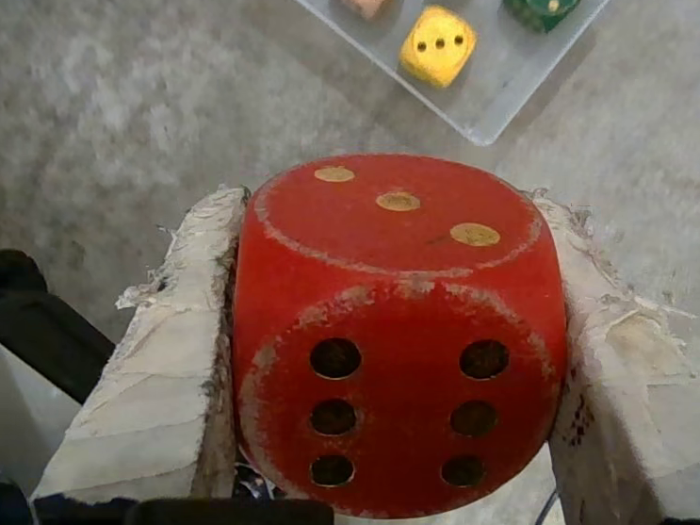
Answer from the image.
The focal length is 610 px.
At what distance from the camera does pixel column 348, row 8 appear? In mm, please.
Its depth is about 522 millimeters.
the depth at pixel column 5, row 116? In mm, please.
Estimated at 544 millimeters.
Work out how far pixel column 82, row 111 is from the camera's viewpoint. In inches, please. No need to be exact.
Approximately 21 inches.
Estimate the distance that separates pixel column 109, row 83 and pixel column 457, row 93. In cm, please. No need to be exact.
About 31 centimeters, straight-line.
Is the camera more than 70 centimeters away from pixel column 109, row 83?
No.
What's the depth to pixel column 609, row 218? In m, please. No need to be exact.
0.55 meters.
